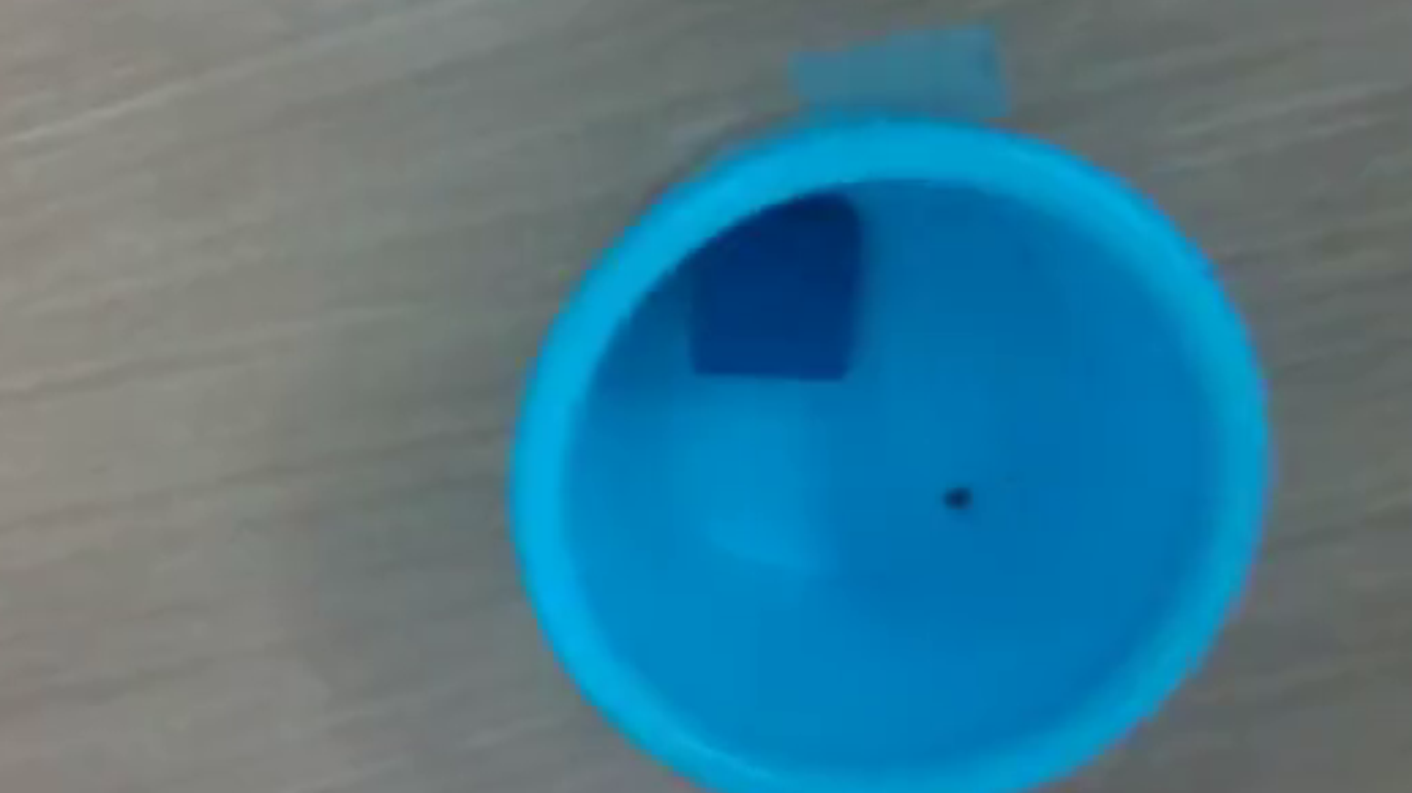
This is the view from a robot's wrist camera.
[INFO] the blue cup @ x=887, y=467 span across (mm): 102
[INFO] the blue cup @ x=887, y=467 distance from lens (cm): 30
